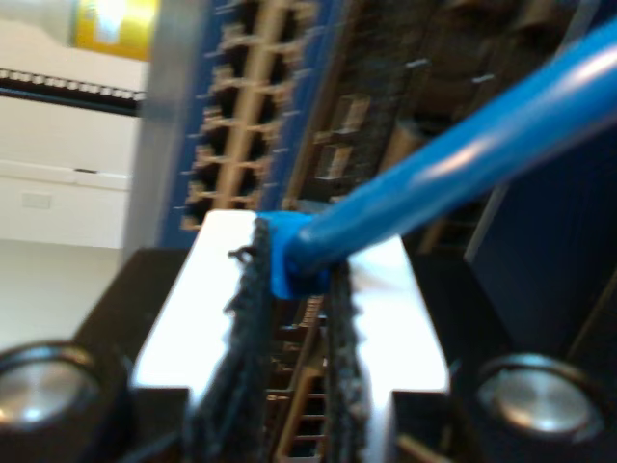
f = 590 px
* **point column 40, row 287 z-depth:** 3.0 m
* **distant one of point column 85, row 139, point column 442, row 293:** point column 85, row 139
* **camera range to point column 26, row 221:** 3.1 m
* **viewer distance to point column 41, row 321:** 2.9 m
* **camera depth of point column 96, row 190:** 3.1 m
